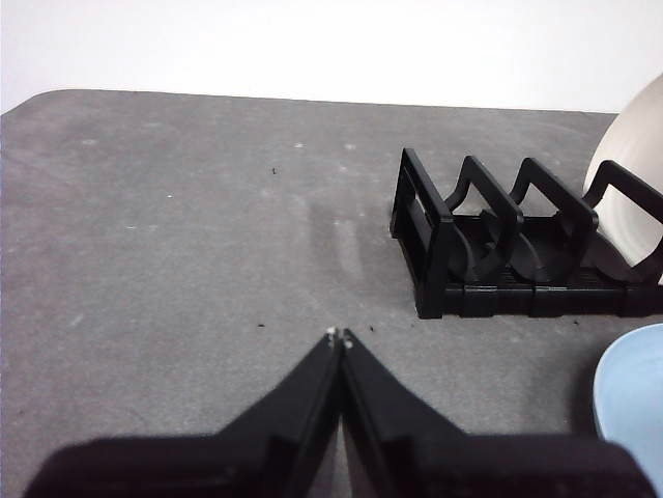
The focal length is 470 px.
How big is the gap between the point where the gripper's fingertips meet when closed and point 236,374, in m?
0.16

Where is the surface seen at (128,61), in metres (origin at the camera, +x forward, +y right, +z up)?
(0.695, -0.309, 0.276)

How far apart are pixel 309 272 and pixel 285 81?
47.2cm

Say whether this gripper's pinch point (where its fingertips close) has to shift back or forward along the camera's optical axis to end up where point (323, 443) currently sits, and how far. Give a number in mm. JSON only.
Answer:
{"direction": "back", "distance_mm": 33}

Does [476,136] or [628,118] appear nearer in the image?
[628,118]

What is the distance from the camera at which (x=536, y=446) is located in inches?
2.17

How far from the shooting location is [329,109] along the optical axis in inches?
28.16

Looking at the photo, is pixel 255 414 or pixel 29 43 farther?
pixel 29 43

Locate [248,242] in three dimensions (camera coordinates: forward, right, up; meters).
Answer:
(0.388, -0.075, 0.006)

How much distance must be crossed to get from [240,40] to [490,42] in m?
0.38

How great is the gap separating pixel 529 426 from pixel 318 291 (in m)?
0.16

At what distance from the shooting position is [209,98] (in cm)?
71.5

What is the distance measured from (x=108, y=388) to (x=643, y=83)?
0.91 metres

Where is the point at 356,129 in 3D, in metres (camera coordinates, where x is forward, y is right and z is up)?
(0.644, 0.024, 0.165)

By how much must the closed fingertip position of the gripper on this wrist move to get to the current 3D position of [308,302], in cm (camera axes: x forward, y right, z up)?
(19.8, -2.2, -1.0)

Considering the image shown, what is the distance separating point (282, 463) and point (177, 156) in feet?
1.66

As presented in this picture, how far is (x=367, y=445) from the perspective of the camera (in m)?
0.08

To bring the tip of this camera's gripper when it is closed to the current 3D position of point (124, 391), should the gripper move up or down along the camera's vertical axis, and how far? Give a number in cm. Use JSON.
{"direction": "down", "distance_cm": 5.0}

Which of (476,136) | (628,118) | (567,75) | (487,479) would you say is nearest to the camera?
(487,479)

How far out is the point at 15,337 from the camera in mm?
283

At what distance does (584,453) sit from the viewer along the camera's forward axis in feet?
0.18

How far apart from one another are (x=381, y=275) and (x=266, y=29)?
0.49 metres

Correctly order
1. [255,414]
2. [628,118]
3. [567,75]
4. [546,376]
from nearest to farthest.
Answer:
[255,414], [546,376], [628,118], [567,75]

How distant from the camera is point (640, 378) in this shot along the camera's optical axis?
0.935 ft

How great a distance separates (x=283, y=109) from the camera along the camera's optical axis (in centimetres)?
69.7

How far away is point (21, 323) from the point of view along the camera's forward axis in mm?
293

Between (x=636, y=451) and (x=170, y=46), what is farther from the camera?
(x=170, y=46)
